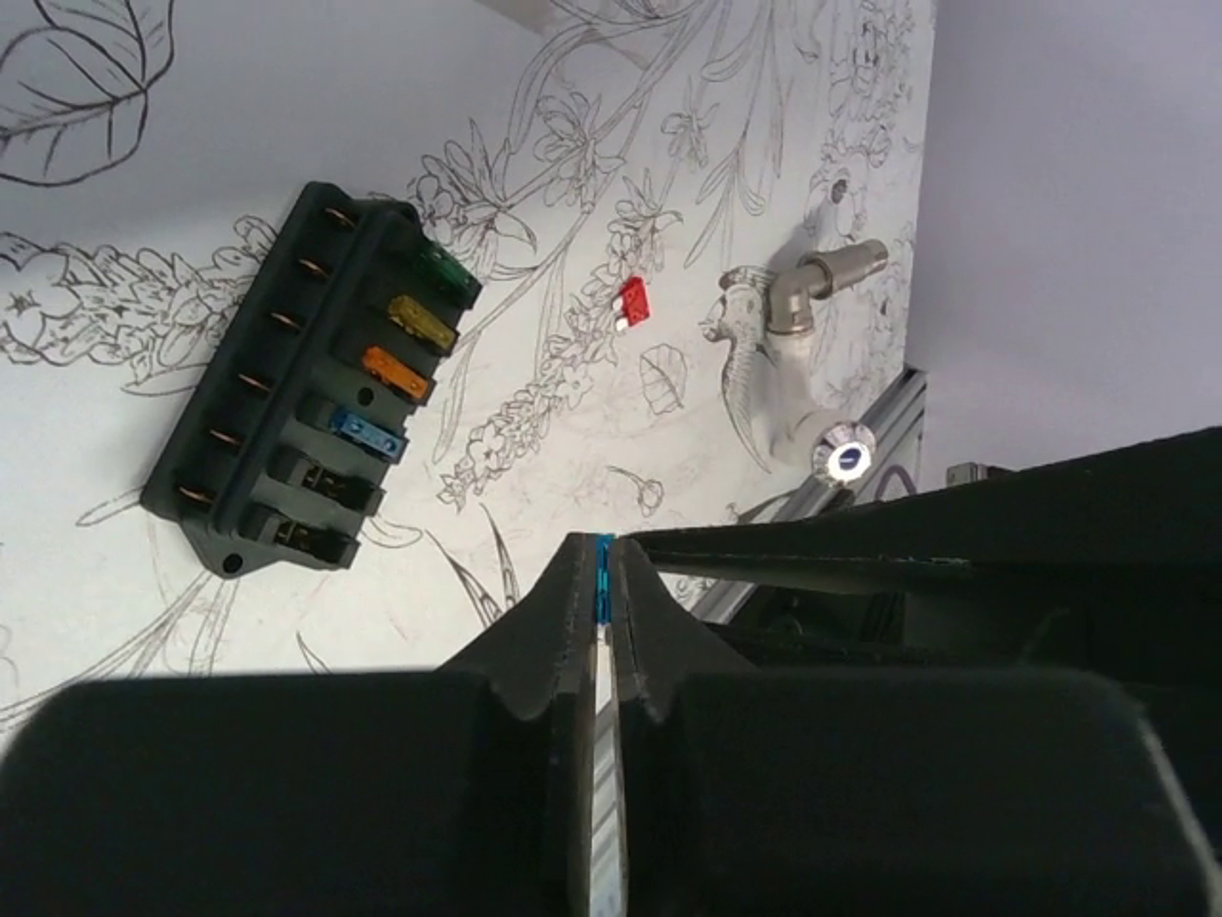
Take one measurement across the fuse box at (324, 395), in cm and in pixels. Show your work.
True size ≈ 5.1 cm
Opposite edges: (221, 340), (407, 439)
Apparent size = √((407 - 221)² + (439 - 340)²) = 211 px
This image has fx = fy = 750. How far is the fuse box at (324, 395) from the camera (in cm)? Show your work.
Distance = focal length × true size / apparent size = 750 × 5.1 / 211 = 18.1 cm
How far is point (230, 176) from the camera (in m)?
0.18
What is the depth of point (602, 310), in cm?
30.8
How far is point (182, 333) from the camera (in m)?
0.18
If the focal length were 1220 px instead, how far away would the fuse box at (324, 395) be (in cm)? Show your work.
Distance = focal length × true size / apparent size = 1220 × 5.1 / 211 = 29.5 cm
